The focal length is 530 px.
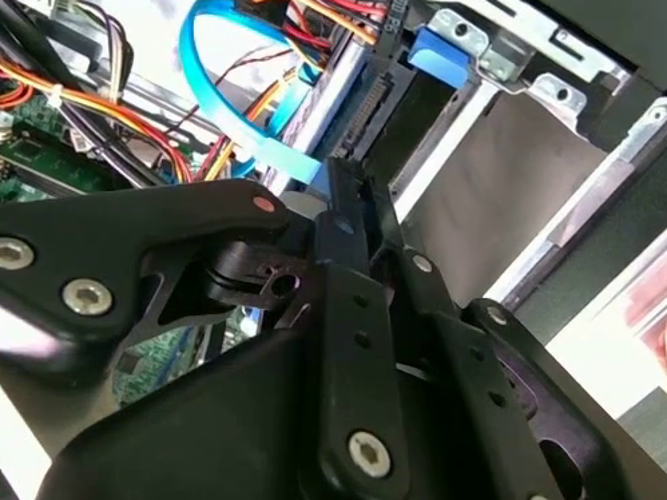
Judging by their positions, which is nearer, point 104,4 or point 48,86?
point 48,86

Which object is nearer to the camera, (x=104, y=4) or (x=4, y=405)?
(x=4, y=405)

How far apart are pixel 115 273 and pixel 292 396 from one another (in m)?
0.03

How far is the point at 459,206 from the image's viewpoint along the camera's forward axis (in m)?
0.28

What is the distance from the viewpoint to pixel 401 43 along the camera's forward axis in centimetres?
14.8

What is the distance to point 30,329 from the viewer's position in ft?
0.21

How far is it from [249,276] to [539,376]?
61 mm

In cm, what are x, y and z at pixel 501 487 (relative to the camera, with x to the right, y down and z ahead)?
(2.2, 3.0, 6.9)

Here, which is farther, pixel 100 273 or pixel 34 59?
pixel 34 59

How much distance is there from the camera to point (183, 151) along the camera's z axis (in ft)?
1.05

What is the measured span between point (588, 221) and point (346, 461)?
0.13m

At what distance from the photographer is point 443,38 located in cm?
14.4

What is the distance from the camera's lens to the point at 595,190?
0.518 ft

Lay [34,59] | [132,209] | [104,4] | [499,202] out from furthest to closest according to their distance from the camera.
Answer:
1. [104,4]
2. [499,202]
3. [34,59]
4. [132,209]

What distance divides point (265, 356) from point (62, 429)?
3.0cm

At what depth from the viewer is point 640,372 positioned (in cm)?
43.4

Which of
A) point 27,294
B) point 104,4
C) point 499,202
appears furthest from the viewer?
point 104,4

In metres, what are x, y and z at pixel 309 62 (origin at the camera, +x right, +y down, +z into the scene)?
(-0.009, -0.073, 0.203)

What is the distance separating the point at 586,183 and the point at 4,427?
0.506ft

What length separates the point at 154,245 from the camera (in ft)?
0.28

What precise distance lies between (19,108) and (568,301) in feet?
0.99

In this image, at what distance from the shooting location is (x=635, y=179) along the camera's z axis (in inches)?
5.98

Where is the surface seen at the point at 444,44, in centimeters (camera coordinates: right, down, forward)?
(3.0, -5.7, 14.5)
